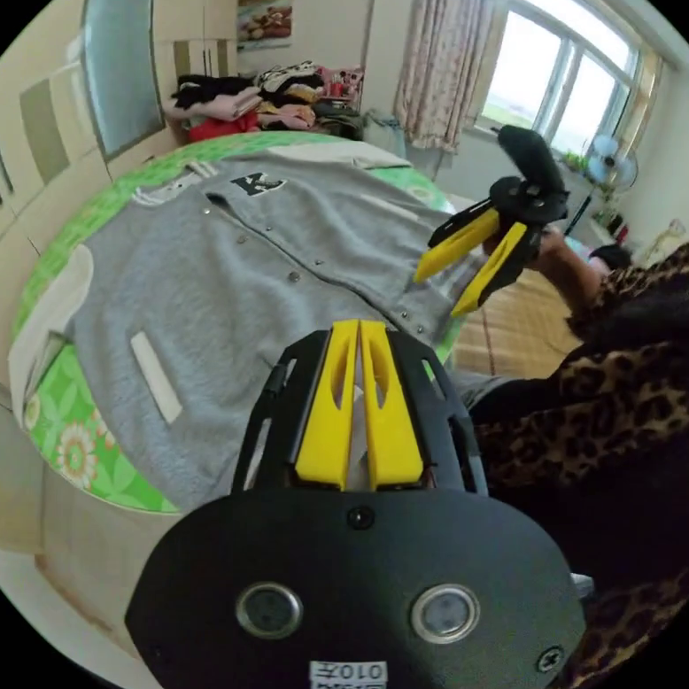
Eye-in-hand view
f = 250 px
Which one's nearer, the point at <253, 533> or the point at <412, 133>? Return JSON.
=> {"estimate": "point at <253, 533>"}
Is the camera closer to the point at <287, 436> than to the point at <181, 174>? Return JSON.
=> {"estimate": true}
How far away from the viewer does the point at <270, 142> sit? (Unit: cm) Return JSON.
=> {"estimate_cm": 65.6}
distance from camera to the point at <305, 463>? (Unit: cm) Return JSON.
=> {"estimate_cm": 6.6}
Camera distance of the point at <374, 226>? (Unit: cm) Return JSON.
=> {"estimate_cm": 37.9}
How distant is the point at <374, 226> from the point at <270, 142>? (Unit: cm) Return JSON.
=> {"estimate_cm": 64.2}
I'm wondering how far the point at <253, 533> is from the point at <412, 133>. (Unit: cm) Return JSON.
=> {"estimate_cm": 236.8}
